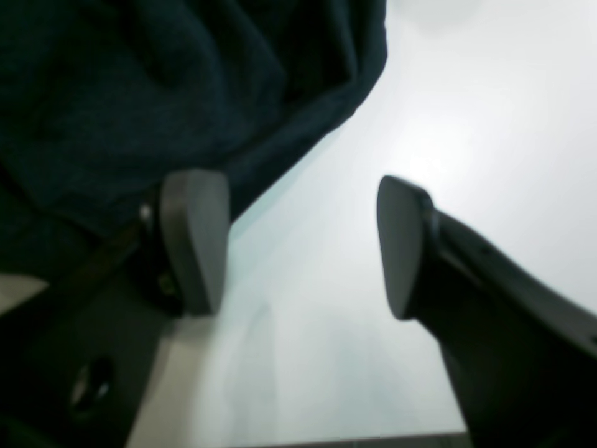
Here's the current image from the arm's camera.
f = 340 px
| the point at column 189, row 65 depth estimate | 6.7 inches. |
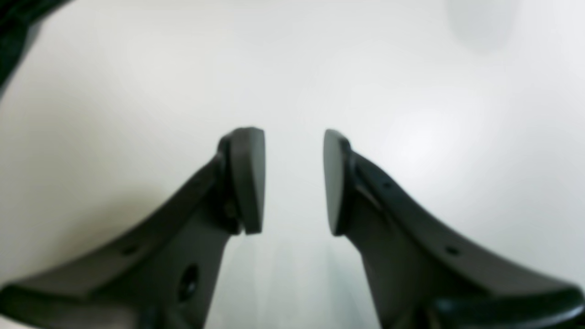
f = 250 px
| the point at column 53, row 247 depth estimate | 6.4 inches. |
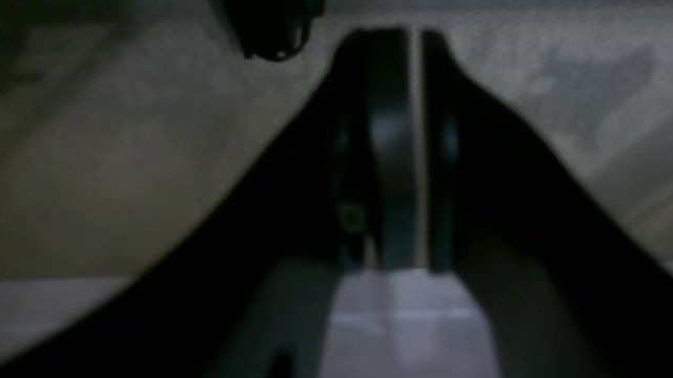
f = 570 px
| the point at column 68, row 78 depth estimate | 30.4 inches. |
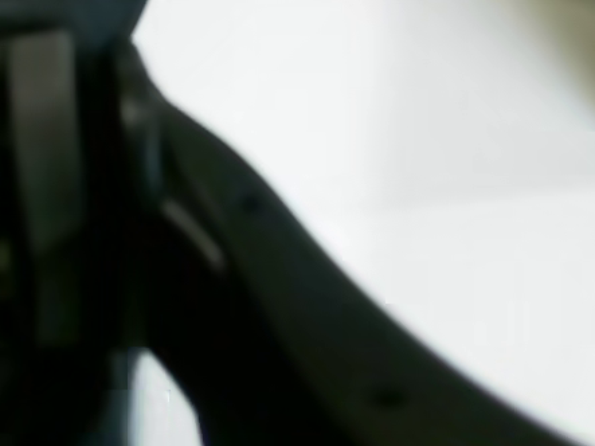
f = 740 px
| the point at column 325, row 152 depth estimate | 14.0 inches. |
